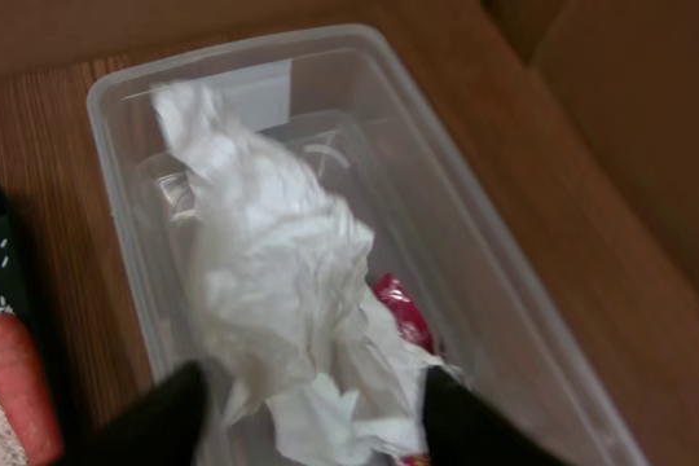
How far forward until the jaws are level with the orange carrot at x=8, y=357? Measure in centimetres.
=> Approximately 11.2 cm.
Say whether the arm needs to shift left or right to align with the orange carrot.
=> Left.
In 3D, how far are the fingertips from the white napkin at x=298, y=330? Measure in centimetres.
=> Approximately 14.1 cm.
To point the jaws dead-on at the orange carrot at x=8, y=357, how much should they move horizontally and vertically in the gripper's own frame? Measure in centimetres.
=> Left 17.6 cm / down 9.7 cm.
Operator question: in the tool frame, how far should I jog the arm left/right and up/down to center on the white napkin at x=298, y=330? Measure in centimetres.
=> Left 0.9 cm / down 7.9 cm.
